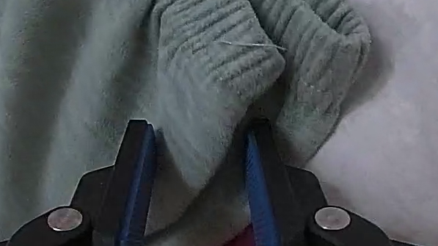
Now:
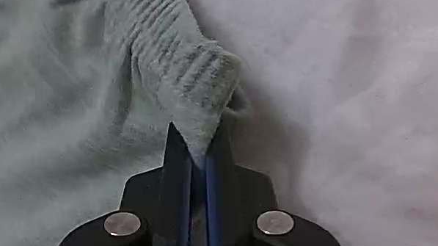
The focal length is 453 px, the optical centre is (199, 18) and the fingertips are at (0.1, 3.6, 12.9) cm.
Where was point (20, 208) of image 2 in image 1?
[53, 160]
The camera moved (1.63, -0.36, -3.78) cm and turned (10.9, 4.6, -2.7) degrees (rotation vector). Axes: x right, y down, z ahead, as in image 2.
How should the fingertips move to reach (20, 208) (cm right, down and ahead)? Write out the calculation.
In image 1: (53, 160)
Lens distortion: too large to triangulate
Estimated depth: about 16.8 cm
Right of the camera: about -7.6 cm
Down from the camera: about 8.0 cm
From the fingertips = (right, down, depth) - fingertips = (-7.6, 8.0, 16.8) - (0.1, 3.6, 12.9) = (-7.7, 4.4, 3.9) cm
Would the fingertips close on that exact spot? no
